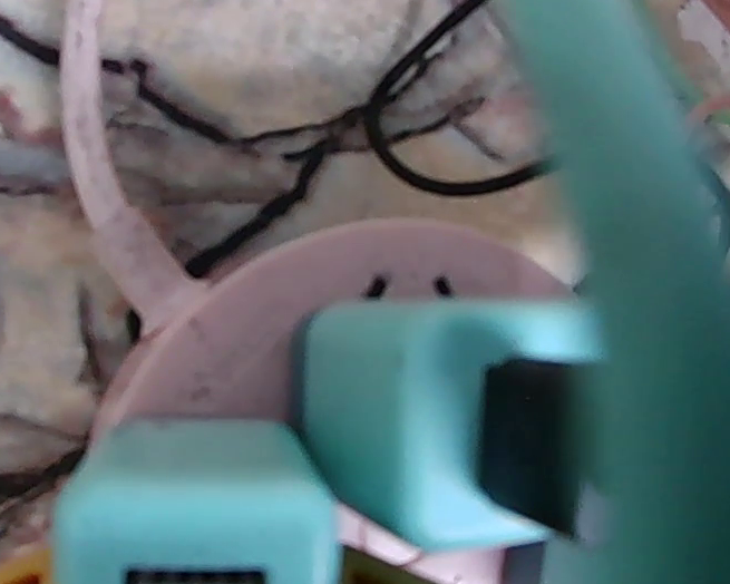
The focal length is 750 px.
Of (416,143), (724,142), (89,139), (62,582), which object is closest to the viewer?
(62,582)

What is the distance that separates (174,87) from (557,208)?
0.088m

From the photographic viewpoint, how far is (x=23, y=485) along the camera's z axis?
12.4cm

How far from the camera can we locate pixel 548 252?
16.3 cm

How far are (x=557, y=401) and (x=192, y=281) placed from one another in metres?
0.083

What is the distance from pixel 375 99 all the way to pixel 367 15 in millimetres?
19

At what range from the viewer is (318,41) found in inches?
5.74

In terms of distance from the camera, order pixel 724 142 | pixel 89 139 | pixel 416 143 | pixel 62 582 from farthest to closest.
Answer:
pixel 724 142, pixel 416 143, pixel 89 139, pixel 62 582

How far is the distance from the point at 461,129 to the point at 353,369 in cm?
8.7

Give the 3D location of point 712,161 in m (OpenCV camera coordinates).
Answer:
(0.098, -0.032, 0.184)

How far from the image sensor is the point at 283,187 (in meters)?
0.142

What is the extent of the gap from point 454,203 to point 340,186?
0.025 meters

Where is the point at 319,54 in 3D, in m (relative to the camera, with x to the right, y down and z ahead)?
(-0.008, -0.048, 0.146)

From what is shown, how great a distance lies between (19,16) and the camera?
0.125 metres

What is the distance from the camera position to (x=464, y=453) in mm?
71

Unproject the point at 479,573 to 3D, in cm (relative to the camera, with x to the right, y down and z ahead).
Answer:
(2.0, 4.4, 10.9)

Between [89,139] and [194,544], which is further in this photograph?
[89,139]

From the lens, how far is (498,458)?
2.69 inches

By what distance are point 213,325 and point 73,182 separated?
0.046m

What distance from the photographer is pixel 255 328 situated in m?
0.109

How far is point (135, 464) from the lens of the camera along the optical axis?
0.065 m

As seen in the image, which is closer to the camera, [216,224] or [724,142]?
[216,224]
